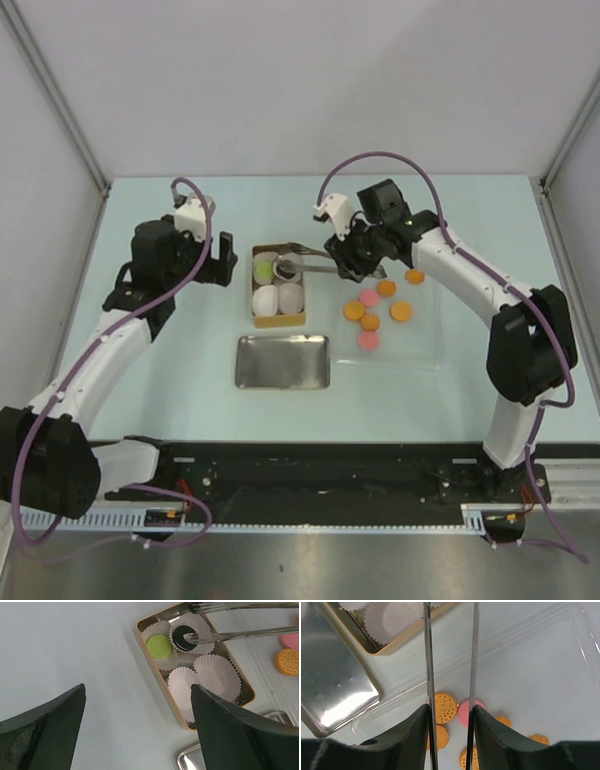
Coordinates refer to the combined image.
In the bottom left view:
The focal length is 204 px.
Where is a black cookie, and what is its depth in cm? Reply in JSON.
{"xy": [182, 636], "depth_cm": 35.2}
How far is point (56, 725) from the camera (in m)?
0.10
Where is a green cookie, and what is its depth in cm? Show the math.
Position in the image: (159, 645)
Edges: (154, 635), (165, 657)
Size in pixels = sqrt((165 - 154)^2 + (657 - 635)^2) = 25 px
Actual size: about 4.5 cm
Distance from the camera = focal length * actual size / size in pixels = 204 * 4.5 / 25 = 36.7 cm
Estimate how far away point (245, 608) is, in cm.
39.1
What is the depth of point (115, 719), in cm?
33.5
